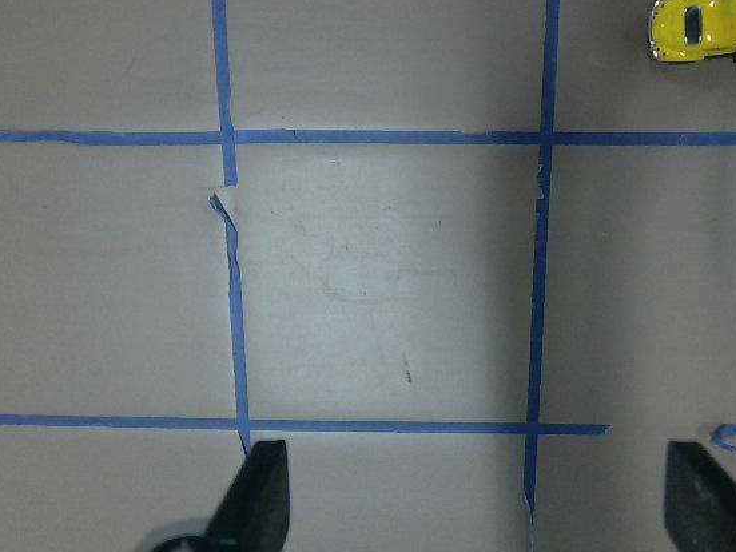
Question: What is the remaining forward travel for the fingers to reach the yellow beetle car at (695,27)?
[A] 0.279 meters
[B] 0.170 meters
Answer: [A]

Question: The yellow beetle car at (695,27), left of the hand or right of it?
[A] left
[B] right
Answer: [B]

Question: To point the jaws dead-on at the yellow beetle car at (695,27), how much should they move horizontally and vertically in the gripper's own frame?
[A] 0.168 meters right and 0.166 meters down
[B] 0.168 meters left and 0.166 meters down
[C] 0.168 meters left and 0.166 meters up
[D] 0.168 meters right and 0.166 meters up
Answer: [D]

